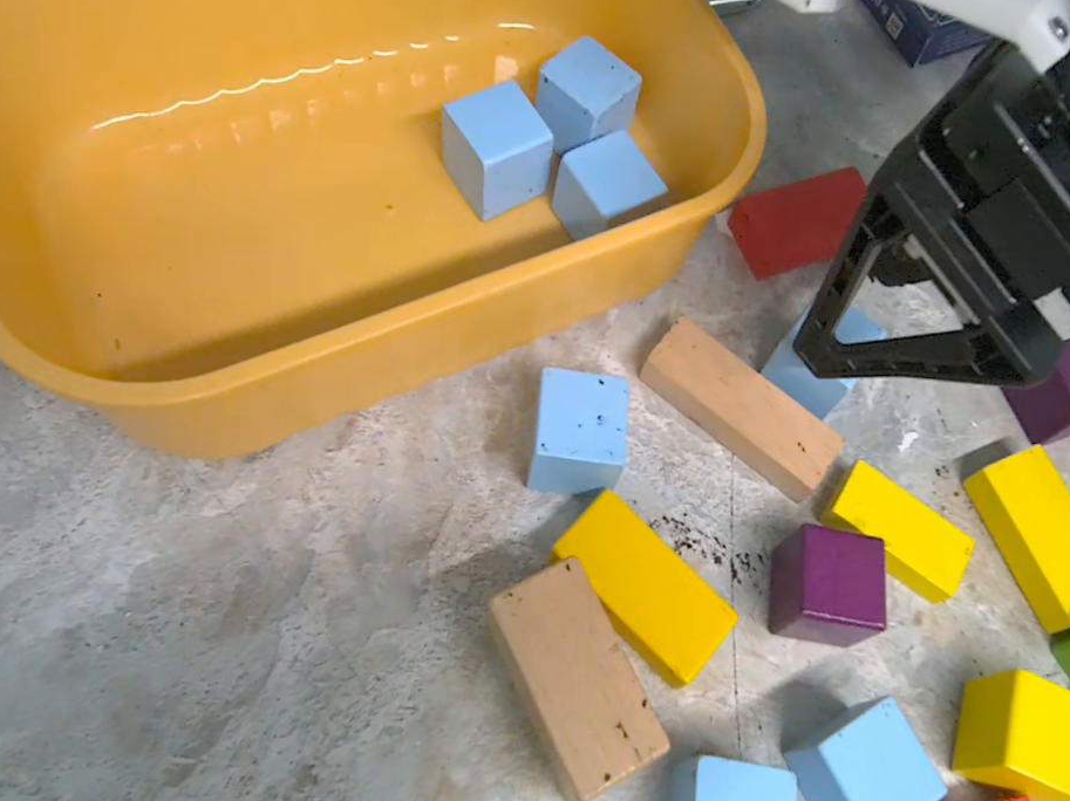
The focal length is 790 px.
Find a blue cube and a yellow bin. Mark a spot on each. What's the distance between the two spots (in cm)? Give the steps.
Blue cube: at (497, 141), depth ≈ 28.5 cm
Yellow bin: at (177, 82), depth ≈ 29.2 cm
Gap across the image ≈ 12.1 cm
Depth gap = 29.2 - 28.5 = 0.7 cm
Distance = √(gap across the image² + depth gap²) = √(12.1² + 0.7²) = 12.1 cm
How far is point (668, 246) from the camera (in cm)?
26.4
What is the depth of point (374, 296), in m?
0.288
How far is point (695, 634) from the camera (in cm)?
25.2
